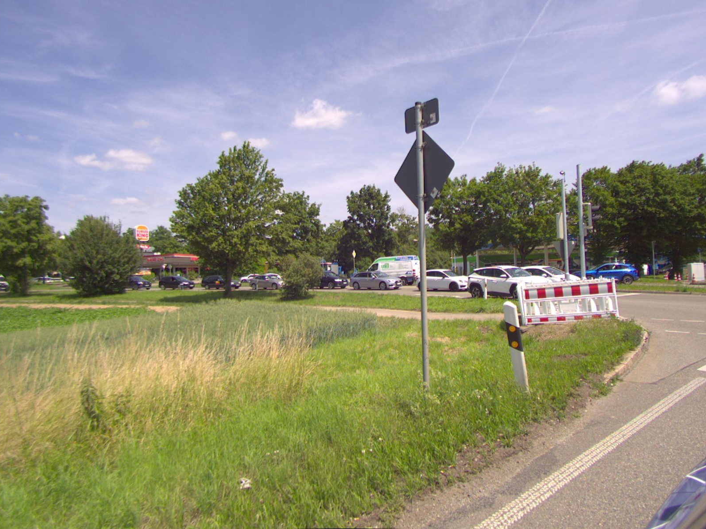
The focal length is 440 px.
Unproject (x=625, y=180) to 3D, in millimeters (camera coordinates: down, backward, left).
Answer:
(-8079, -44273, -27407)

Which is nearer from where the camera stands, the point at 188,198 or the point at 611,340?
the point at 611,340

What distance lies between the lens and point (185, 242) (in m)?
30.0

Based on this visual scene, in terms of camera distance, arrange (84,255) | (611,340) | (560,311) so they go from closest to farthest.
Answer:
(611,340) → (560,311) → (84,255)

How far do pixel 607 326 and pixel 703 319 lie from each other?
5.35 meters

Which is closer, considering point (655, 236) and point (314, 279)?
point (314, 279)

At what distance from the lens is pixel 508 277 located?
21.0 meters

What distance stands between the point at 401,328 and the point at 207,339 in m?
5.92

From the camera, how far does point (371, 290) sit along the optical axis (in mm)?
33620

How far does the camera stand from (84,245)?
3653 centimetres

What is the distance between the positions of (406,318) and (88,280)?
32.4 metres

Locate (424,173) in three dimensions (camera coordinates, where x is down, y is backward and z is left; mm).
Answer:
(-866, -4298, -697)

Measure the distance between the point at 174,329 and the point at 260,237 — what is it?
16.3m

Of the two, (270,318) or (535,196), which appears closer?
(270,318)

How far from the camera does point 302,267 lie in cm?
2834

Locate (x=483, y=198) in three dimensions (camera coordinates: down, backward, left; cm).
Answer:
(-657, -4522, -1346)

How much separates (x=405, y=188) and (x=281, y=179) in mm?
31225

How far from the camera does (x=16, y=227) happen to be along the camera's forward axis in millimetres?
38806

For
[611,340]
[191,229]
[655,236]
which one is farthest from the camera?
[655,236]

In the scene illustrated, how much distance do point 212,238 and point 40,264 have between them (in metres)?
23.1

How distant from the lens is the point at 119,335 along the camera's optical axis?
14.2 metres

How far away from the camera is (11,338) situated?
14.7m

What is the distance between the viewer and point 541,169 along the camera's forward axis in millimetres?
43294
